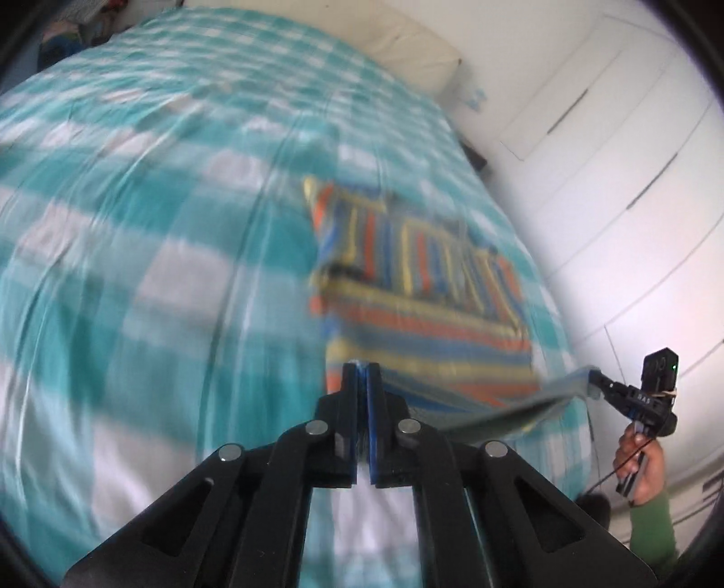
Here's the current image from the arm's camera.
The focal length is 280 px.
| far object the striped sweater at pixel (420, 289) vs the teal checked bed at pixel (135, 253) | The striped sweater |
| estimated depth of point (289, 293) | 0.25 meters |
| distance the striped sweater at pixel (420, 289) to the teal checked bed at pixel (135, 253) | 0.32 meters |
